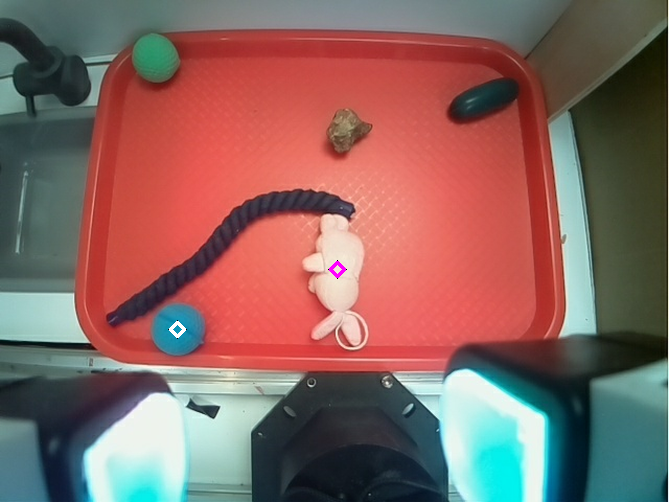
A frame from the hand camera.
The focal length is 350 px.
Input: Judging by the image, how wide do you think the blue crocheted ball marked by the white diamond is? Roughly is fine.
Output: approximately 38 mm
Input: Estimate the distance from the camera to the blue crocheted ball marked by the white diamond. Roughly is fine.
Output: approximately 254 mm
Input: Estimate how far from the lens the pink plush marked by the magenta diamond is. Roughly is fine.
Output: approximately 269 mm
